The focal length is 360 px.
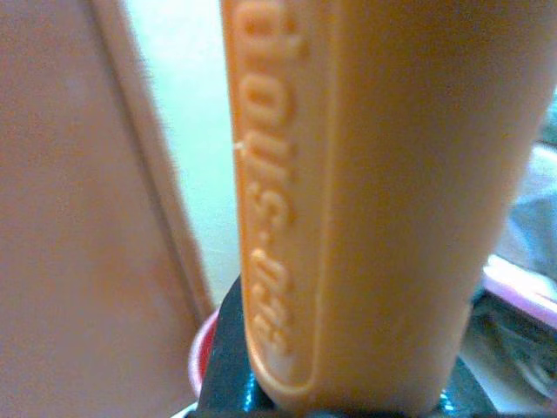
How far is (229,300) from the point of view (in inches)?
3.22

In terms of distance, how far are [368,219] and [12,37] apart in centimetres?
47.1

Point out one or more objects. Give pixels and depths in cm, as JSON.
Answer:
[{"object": "orange grip", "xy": [365, 199], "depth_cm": 4.9}]

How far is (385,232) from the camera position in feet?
0.165

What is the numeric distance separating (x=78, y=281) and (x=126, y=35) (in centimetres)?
35.0

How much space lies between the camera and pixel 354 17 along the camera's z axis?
40 millimetres

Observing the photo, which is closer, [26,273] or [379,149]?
[379,149]

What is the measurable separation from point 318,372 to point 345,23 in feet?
0.174

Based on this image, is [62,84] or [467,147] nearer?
[467,147]

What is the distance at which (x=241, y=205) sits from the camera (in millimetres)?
61

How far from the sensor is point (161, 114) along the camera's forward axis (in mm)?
489

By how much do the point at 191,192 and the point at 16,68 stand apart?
267 mm

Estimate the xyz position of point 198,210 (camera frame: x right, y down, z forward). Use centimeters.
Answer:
(-14.1, 0.1, 58.9)

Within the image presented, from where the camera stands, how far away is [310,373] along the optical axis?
2.41 inches

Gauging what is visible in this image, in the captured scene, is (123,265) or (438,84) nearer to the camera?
(438,84)

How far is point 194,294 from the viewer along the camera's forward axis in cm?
66.4

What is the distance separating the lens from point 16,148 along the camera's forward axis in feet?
1.342

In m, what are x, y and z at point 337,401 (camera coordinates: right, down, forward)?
(0.009, 0.034, 0.062)
